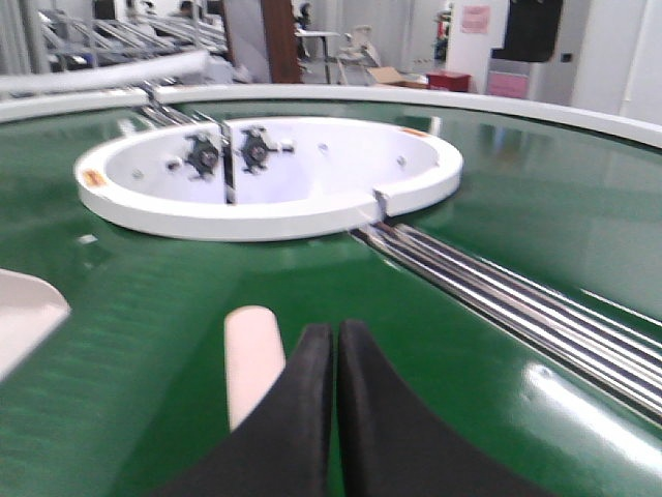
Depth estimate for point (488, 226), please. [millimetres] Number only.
709
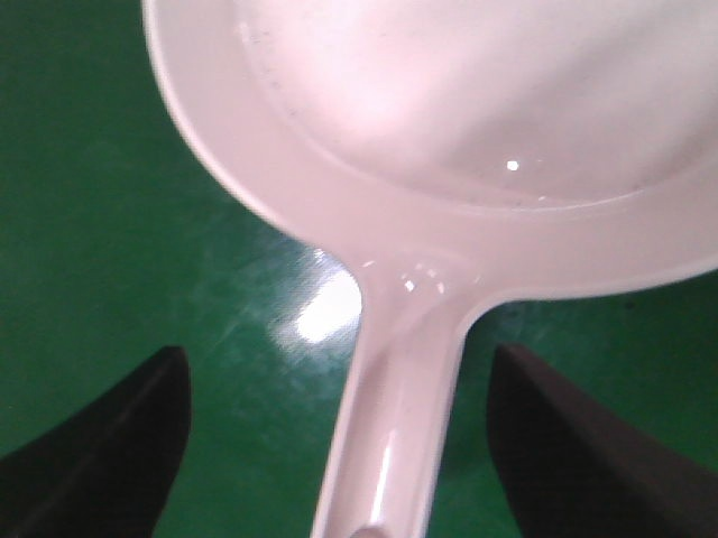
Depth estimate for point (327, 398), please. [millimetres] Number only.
244
